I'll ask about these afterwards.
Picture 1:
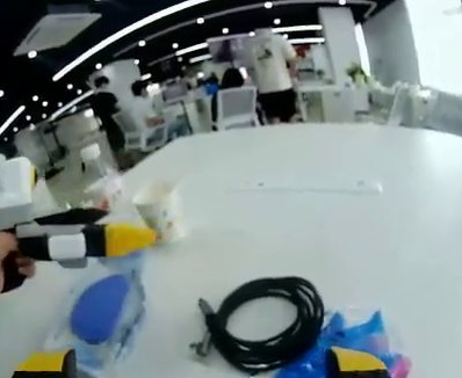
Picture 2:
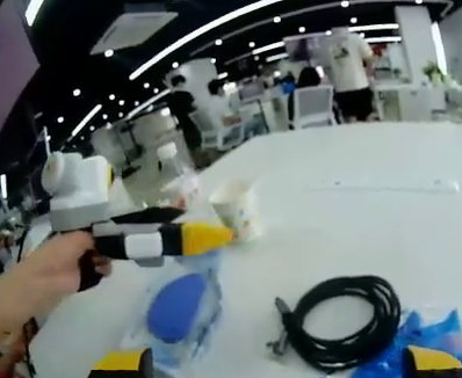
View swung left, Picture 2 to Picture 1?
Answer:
no
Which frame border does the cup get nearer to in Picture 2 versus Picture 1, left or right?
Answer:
right
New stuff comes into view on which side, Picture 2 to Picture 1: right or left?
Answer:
right
